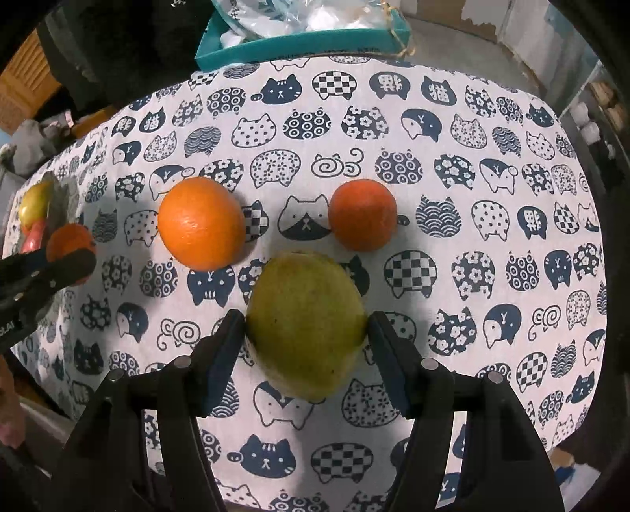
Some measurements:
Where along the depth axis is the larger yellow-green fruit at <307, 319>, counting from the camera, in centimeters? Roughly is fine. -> Roughly 9cm from the viewpoint.
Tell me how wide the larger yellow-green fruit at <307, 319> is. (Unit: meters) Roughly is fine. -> Probably around 0.06m.
